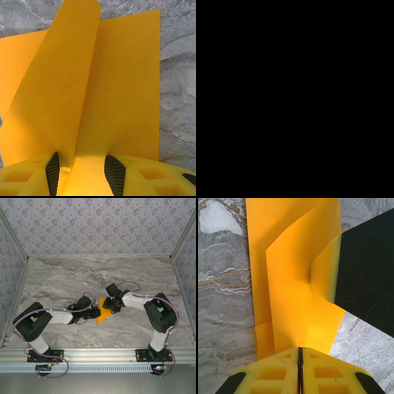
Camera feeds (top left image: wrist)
**Question:** lateral offset of the paper at (116, 81) from the gripper fingers? I need it in cm. Answer in JSON. Positive means left.
**Answer:** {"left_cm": -1.4}

**Question:** I'd like to know the vertical offset, gripper frame, from my fingers' line to the paper at (116, 81). I need it in cm. Answer in JSON. Count up as positive.
**Answer:** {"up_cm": 4.7}

**Question:** Tell me the distance from the viewpoint to the paper at (116, 81). I need it in cm. Answer in JSON.
**Answer:** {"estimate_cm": 7.4}

